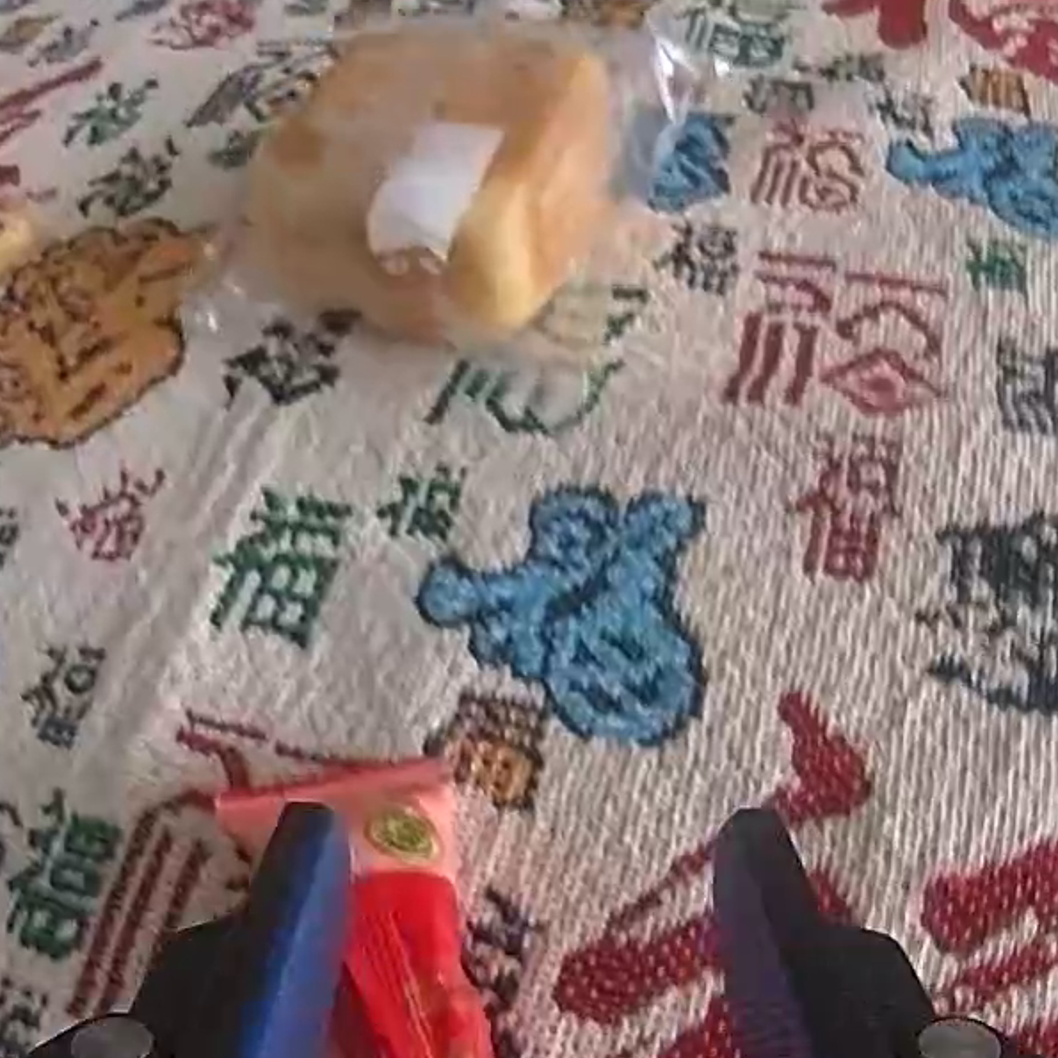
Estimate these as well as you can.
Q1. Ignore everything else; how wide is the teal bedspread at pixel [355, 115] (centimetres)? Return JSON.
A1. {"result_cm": null}

